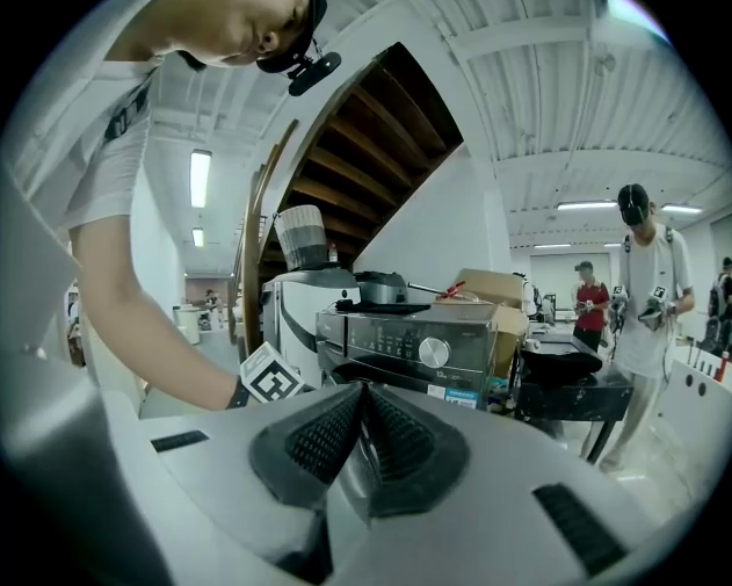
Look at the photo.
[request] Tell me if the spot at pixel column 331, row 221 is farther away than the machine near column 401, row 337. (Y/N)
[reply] Y
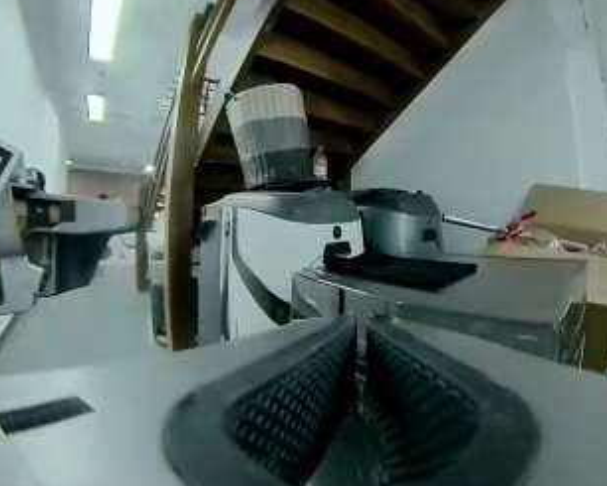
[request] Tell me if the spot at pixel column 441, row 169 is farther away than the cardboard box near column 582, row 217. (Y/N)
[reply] Y
